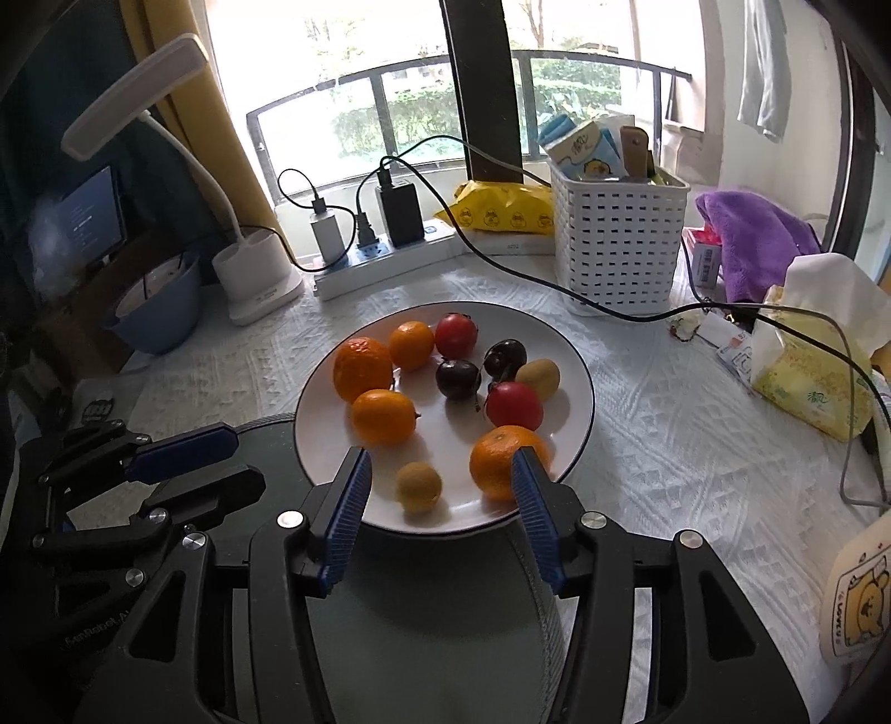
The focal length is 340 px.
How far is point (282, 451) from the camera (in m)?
0.219
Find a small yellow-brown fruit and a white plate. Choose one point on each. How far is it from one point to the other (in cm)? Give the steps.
Small yellow-brown fruit: pixel (419, 486), depth ≈ 16.0 cm
White plate: pixel (568, 357), depth ≈ 20.6 cm
Difference in the image plane ≈ 11.1 cm
Depth difference = 20.6 − 16.0 = 4.6 cm
Total distance = √(difference in the image plane² + depth difference²) = √(11.1² + 4.6²) = 12.0 cm
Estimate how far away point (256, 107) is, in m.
1.292
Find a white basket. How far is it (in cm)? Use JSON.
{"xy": [616, 245], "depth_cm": 21.8}
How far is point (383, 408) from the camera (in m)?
0.185
